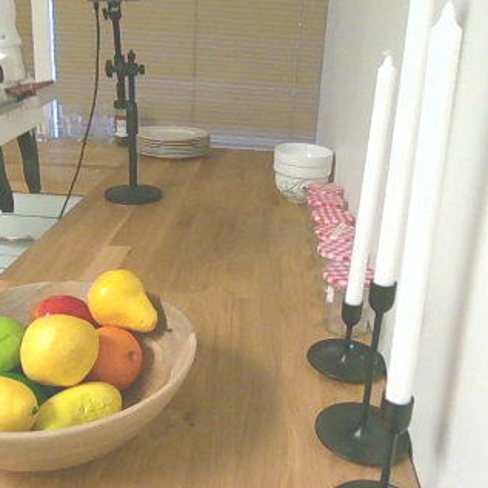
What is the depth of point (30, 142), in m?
0.889
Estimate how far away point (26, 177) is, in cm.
91.0
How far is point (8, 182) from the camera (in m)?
0.822
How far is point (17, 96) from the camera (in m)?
0.846
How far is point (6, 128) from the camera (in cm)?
80.8
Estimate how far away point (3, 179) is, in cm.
81.0
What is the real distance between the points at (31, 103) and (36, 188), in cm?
12.6
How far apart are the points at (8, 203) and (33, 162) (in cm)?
9.5
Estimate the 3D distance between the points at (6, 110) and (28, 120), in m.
0.059
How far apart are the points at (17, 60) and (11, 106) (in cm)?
6.5
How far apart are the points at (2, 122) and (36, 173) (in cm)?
12.3
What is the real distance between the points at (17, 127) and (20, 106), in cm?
3.2
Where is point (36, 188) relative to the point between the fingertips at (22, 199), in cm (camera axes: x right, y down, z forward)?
0.9, -1.8, 3.5
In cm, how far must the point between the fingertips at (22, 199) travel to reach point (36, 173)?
4.9
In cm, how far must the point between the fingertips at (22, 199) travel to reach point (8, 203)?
5.0
